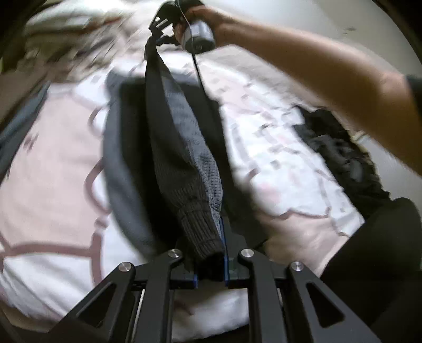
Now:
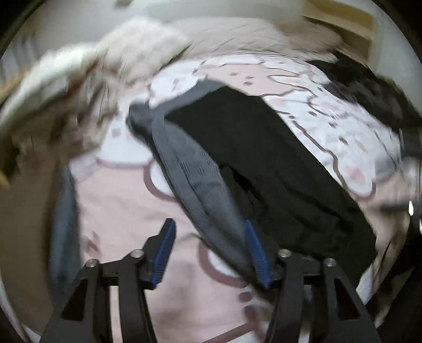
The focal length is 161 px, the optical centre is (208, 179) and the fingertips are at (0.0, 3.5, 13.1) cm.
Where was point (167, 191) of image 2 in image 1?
[99, 130]
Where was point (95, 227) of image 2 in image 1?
[40, 130]
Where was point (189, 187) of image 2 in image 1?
[115, 134]
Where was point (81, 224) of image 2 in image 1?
[32, 125]
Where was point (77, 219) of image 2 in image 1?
[32, 121]
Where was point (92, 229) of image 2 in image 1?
[38, 130]
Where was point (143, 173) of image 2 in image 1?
[92, 112]
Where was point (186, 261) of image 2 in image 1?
[77, 173]
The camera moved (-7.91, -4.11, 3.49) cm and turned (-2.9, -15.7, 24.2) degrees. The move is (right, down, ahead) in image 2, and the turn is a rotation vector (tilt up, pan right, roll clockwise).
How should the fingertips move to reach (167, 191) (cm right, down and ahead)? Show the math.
In image 1: (99, 130)
Lens distortion: large, but it mostly cancels out here
With the camera's turn undone = (99, 130) rotated by (2.9, 15.7, -24.2) degrees = (143, 163)
Disparity in y = 163 - 191 = -28 px
Pixels from centre = 163 - 179 = -16 px
Depth = (focal length * move down - pixels from centre * move ahead) / disparity = (161 * (-4.11) - (-16) * 3.49) / (-28) = (-661.71 - (-55.84)) / (-28) = -605.87 / (-28) = 21.6 cm
Right of the camera: about -5.7 cm
Down from the camera: about 1.7 cm
From the fingertips = (right, down, depth) - fingertips = (-5.7, 1.7, 21.6) - (0.0, 3.5, 13.1) = (-5.7, -1.8, 8.5) cm
Between the fingers? no
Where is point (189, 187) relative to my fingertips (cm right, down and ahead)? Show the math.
In image 1: (115, 134)
Lens distortion: too large to triangulate
Depth: about 18.3 cm
Right of the camera = (x - centre x) * depth / focal length = (189 - 208) * 18.3 / 161 = -2.2 cm
Down from the camera = (y - centre y) * depth / focal length = (187 - 179) * 18.3 / 161 = 0.9 cm
From the fingertips = (right, down, depth) - fingertips = (-2.2, 0.9, 18.3) - (0.0, 3.5, 13.1) = (-2.2, -2.6, 5.2) cm
Between the fingers? no
